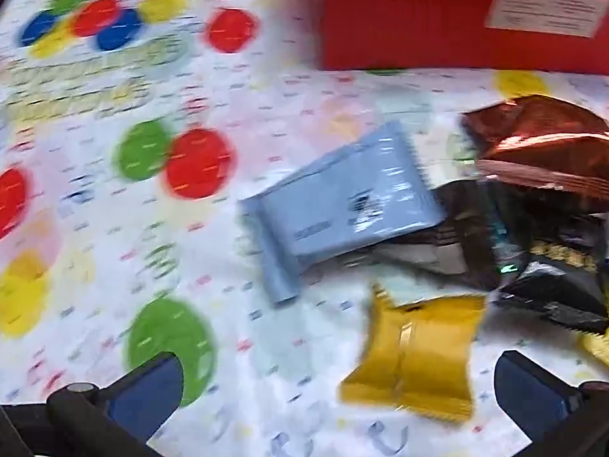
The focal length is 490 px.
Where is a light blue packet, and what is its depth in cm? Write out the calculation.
Pixel: (362, 195)
Endpoints: (260, 251), (419, 169)
Size in the image = sqrt((419 - 260)^2 + (251 - 169)^2) = 179 px
Actual size: about 8.3 cm
Distance from the camera = focal length * actual size / size in the image = 490 * 8.3 / 179 = 22.7 cm
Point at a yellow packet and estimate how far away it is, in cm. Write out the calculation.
Pixel: (416, 353)
Endpoints: (405, 407), (417, 302)
Size in the image = sqrt((417 - 405)^2 + (407 - 302)^2) = 106 px
Actual size: about 4.6 cm
Distance from the camera = focal length * actual size / size in the image = 490 * 4.6 / 106 = 21.3 cm
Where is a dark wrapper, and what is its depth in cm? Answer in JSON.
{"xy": [553, 148], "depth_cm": 20.1}
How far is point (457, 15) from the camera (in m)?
0.260
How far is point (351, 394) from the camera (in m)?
0.205
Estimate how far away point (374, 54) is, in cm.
28.7
